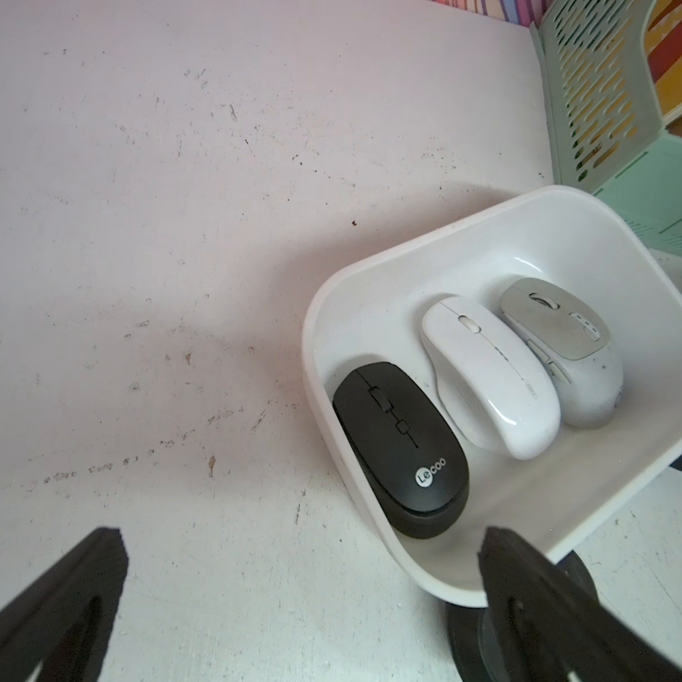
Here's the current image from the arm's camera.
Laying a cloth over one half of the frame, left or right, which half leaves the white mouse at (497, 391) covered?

right

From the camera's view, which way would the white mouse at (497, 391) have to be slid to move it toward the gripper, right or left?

left

